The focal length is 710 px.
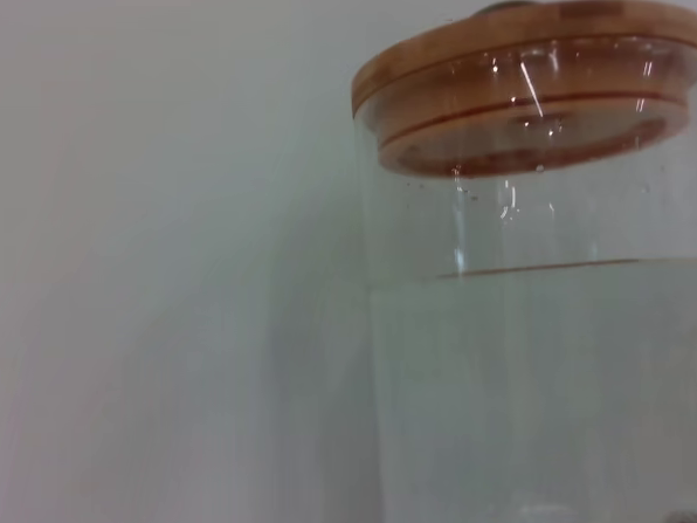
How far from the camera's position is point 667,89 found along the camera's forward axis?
266 millimetres

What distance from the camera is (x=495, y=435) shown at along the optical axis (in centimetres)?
25.5

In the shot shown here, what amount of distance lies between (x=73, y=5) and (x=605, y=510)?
35.6 cm

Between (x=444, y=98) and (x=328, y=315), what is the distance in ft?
0.550

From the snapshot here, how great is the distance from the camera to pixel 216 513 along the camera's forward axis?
373 mm

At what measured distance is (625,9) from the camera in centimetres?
24.9

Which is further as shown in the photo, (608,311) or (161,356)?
(161,356)

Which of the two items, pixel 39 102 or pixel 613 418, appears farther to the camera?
pixel 39 102

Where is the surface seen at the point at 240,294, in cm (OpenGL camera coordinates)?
(-5.9, -1.8, -38.8)

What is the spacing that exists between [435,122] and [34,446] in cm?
25.2

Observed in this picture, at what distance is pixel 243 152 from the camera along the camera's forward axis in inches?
15.64

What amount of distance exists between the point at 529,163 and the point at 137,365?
0.737 feet

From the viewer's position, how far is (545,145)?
269 millimetres

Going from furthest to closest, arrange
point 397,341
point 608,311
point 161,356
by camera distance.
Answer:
1. point 161,356
2. point 397,341
3. point 608,311

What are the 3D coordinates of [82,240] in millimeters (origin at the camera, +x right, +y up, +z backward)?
(-139, 11, -372)

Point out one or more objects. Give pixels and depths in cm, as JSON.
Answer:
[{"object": "wooden lid", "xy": [528, 82], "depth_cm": 25.4}]

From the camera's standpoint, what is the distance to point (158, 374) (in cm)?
37.3

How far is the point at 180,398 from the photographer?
1.228ft
